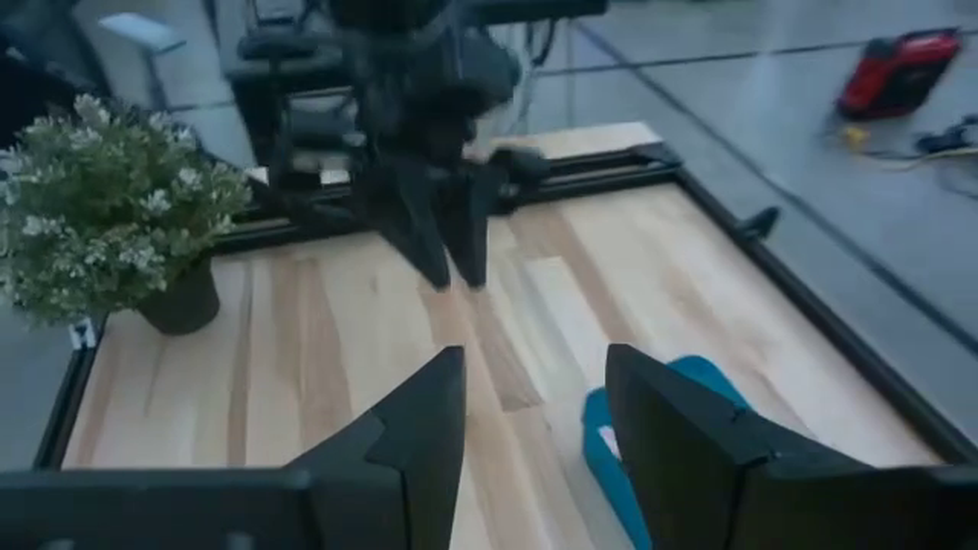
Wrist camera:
(1) Gripper needs to go left or right to reach the leafy potted plant? Use a full sentence.
Solution: Measured against the claw, the leafy potted plant lies left.
(2) How far forward is the leafy potted plant, measured from the fingertips along where the gripper points, in mm? A rough figure will do. Use a full sentence.
Solution: The fingertips would draw level with the leafy potted plant after a forward move of 274 mm.
